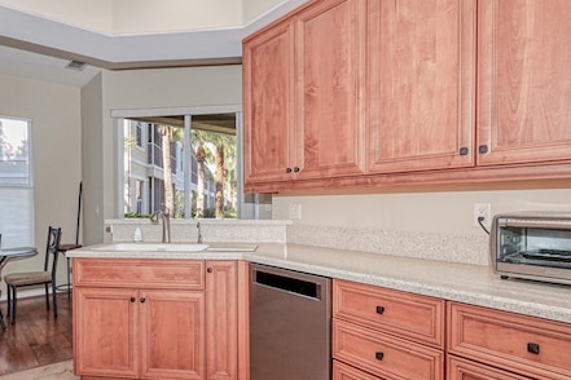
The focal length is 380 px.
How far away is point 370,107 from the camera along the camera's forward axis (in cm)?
201

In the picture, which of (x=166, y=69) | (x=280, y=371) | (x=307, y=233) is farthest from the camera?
(x=166, y=69)

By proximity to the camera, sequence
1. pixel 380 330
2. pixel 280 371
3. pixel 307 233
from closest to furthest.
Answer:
pixel 380 330, pixel 280 371, pixel 307 233

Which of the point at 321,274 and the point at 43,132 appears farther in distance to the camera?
the point at 43,132

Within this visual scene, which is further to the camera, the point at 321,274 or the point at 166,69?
the point at 166,69

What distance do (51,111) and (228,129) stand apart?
2.52 m

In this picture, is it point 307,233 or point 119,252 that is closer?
point 119,252

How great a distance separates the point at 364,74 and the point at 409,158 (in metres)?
0.51

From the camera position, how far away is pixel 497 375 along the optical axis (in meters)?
1.30

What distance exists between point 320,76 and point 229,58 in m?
1.13

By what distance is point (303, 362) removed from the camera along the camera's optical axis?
1910 mm

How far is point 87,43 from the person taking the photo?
8.73 feet

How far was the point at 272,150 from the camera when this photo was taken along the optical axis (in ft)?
8.20

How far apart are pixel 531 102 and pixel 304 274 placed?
45.3 inches

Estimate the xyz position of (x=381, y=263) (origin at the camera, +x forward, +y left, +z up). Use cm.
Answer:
(197, -47, -37)

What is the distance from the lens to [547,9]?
1507 millimetres

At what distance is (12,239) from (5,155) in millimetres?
1096

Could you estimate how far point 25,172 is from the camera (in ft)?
15.4

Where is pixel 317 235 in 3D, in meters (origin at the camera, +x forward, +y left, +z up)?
(2.67, -0.21, -0.33)

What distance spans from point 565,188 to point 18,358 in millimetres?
3626

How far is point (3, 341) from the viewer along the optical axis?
300 cm

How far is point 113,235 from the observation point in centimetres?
288

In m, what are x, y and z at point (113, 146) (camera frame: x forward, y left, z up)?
(4.42, 2.09, 0.52)
